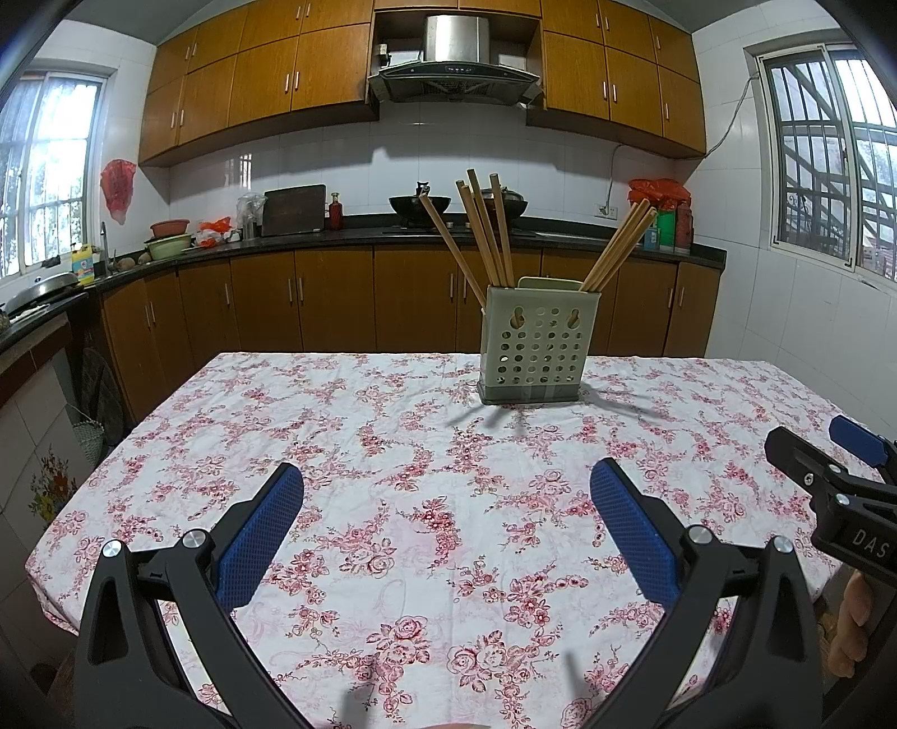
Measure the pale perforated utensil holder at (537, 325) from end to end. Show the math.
True span ≈ 15.7 cm
Edges: (531, 402), (544, 278)
Span in the image = √((544 − 531)² + (402 − 278)²) = 125 px
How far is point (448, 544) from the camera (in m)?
0.229
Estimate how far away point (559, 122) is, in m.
1.571
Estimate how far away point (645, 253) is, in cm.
148.5
